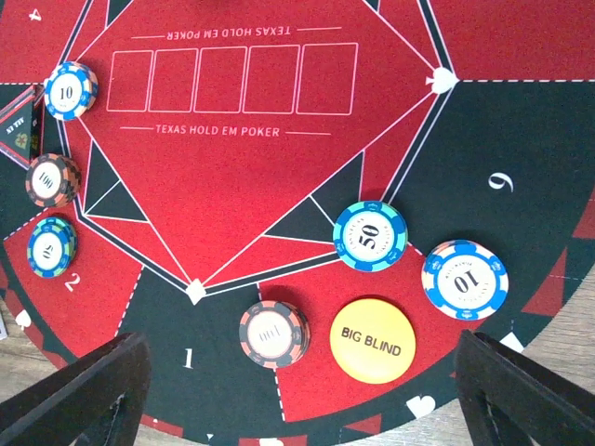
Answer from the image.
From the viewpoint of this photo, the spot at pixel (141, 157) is twenty-six centimetres away.
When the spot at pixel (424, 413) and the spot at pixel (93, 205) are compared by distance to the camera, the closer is the spot at pixel (424, 413).
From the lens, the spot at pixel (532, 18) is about twenty centimetres away.
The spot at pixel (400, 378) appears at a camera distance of twenty-one centimetres.
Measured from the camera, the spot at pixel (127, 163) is twenty-six centimetres away.
